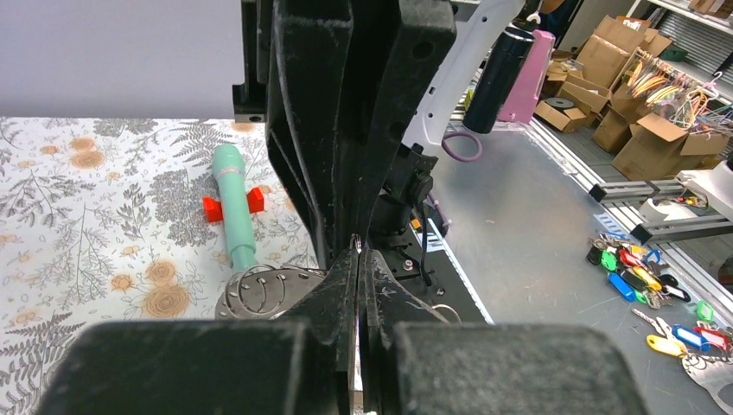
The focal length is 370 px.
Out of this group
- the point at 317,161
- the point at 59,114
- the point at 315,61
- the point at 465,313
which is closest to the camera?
the point at 315,61

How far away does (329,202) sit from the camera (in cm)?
14.9

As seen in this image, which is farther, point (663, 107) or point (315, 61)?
point (663, 107)

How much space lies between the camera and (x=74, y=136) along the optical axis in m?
0.554

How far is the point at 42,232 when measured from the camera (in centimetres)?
42.7

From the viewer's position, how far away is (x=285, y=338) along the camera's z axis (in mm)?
33

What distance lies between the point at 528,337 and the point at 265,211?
51.9 cm

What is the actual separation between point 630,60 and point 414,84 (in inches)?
151.44

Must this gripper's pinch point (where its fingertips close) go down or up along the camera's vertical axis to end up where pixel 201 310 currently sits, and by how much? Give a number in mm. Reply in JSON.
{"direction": "down", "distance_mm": 88}

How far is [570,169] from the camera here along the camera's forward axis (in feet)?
2.599

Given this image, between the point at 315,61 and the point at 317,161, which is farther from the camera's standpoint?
the point at 317,161

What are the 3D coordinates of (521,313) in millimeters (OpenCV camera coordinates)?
(201, 133, 484)

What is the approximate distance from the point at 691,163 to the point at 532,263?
2.803m

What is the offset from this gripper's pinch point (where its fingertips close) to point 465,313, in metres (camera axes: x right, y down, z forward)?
(0.124, 0.109, 0.315)

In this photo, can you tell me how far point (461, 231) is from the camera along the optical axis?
0.579 metres

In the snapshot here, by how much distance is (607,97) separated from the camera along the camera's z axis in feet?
9.865

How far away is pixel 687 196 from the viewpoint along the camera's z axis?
0.793 m

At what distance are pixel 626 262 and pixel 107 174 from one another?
2.597 feet

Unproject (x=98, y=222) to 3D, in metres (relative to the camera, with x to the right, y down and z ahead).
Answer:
(-0.332, 0.014, 0.452)

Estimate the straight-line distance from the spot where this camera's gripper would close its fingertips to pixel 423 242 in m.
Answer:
0.308

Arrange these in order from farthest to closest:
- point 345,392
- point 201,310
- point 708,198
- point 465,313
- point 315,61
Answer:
point 708,198 → point 465,313 → point 201,310 → point 315,61 → point 345,392

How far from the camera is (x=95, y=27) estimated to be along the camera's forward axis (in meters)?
0.535

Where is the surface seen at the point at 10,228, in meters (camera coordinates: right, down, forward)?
(-0.409, 0.020, 0.421)

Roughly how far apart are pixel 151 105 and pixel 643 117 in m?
2.993

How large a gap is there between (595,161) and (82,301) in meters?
3.097

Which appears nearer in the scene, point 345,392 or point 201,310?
point 345,392

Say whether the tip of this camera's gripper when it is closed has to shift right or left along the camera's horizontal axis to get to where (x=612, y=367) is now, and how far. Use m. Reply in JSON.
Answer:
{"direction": "right", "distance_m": 0.023}
